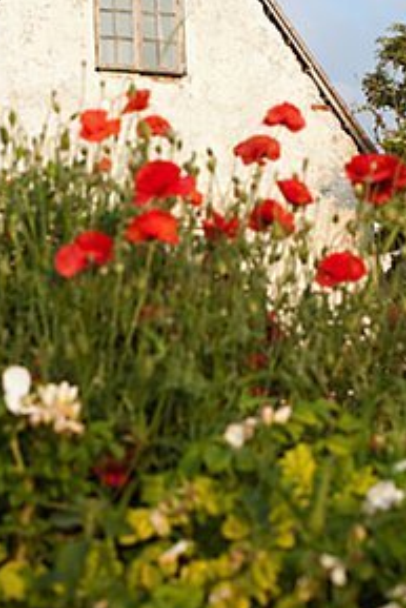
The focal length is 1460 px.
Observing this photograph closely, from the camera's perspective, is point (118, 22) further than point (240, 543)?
Yes

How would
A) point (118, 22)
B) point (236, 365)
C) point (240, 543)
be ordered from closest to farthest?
point (240, 543) < point (236, 365) < point (118, 22)

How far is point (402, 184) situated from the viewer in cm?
411

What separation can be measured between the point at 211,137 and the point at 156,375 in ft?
31.3

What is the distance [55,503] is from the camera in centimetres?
307

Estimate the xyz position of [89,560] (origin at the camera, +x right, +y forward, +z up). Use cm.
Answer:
(-23, 298, -52)

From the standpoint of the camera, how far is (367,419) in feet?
10.9

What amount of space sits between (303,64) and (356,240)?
9.23 m

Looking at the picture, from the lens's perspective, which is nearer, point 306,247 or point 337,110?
point 306,247

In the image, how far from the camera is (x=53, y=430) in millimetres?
3092

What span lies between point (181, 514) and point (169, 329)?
0.60m

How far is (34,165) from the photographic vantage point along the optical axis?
3850 mm

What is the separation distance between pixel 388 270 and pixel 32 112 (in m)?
7.86

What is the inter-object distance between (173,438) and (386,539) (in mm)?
599

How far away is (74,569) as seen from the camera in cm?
279

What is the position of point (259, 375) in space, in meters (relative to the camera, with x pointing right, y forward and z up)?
(0.13, 3.37, -0.16)

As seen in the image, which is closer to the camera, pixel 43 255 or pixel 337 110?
pixel 43 255

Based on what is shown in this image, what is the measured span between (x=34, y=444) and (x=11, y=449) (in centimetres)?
6

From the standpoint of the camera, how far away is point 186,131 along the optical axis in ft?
41.4

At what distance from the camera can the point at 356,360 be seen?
12.1 feet

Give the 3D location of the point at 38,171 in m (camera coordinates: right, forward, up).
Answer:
(-0.43, 3.80, 0.35)

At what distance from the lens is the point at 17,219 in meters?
3.57

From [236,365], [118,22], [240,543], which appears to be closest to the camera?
[240,543]
